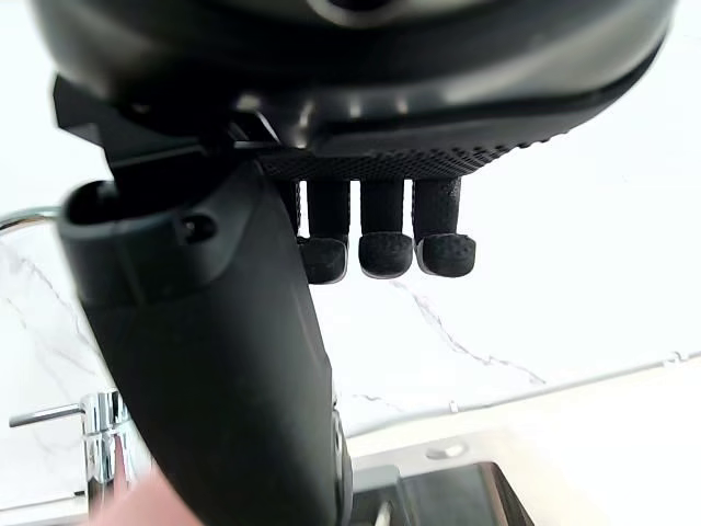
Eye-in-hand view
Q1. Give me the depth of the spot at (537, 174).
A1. Around 37.5 cm.

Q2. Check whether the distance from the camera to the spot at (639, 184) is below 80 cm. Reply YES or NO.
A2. YES.

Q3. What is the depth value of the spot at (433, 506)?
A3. Around 19.0 cm.

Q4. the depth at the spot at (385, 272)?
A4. Around 12.9 cm.

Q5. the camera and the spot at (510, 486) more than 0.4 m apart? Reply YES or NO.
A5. NO.

